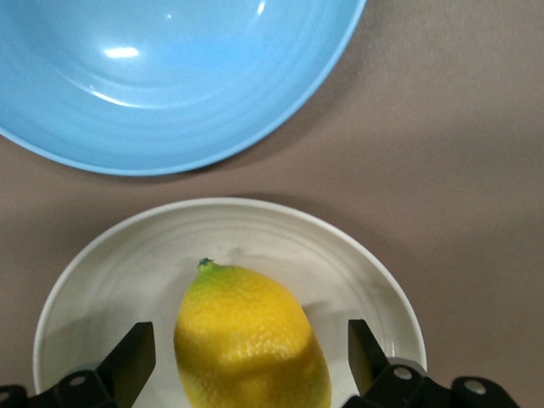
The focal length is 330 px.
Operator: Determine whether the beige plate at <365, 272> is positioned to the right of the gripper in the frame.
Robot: yep
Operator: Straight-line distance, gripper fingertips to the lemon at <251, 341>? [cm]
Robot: Roughly 3.8 centimetres.
